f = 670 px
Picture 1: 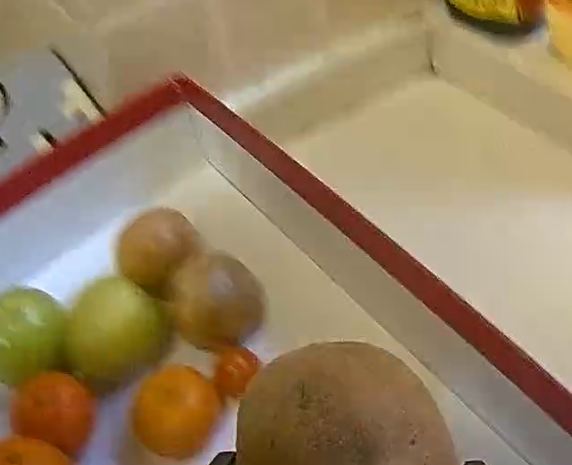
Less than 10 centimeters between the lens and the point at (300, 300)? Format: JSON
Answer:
{"result": false}
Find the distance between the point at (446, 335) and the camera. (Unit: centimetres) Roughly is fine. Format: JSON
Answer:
{"result_cm": 26}
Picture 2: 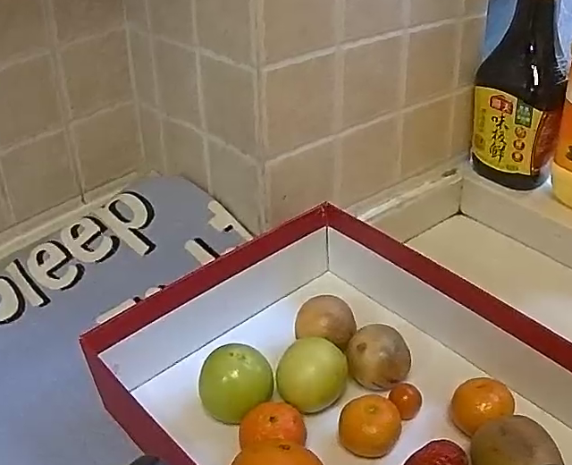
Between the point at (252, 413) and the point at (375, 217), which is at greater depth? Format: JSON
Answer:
{"result": "point at (375, 217)"}
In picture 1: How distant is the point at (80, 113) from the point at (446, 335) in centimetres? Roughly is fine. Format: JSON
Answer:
{"result_cm": 28}
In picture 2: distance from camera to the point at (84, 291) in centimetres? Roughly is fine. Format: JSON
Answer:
{"result_cm": 56}
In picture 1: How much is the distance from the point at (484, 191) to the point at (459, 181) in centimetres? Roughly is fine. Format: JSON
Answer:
{"result_cm": 2}
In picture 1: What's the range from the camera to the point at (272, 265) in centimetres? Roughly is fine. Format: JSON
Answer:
{"result_cm": 36}
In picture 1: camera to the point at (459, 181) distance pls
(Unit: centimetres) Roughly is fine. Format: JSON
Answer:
{"result_cm": 41}
